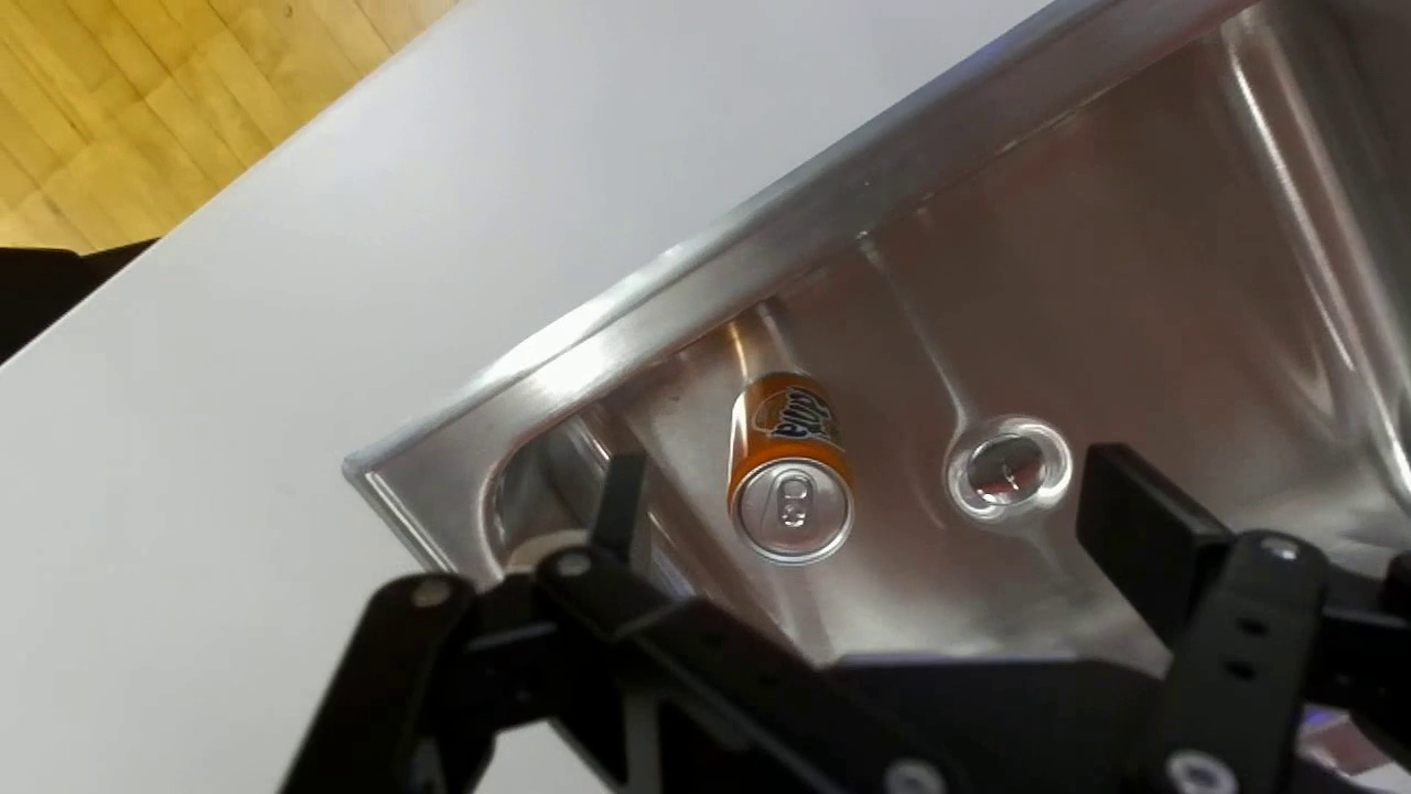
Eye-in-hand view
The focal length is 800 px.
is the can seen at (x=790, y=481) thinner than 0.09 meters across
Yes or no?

Yes

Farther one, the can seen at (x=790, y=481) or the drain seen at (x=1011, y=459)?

The drain

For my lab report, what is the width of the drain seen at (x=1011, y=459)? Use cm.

Approximately 6.9 centimeters

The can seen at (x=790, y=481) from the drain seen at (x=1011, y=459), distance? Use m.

Approximately 0.176 meters

